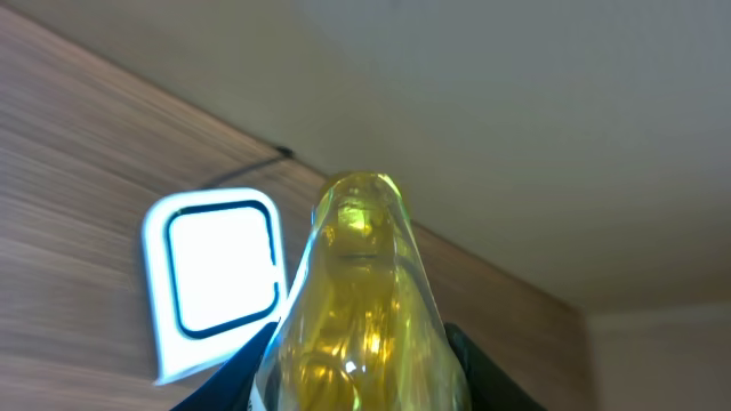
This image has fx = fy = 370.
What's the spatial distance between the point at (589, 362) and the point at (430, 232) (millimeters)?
I get 442mm.
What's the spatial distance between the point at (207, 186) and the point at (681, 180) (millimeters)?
I get 452mm.
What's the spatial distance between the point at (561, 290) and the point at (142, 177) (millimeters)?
I get 642mm.
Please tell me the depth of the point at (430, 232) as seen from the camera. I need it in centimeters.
Maybe 51.1cm.
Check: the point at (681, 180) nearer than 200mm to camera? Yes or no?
No
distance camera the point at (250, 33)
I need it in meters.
Estimated at 0.283m.
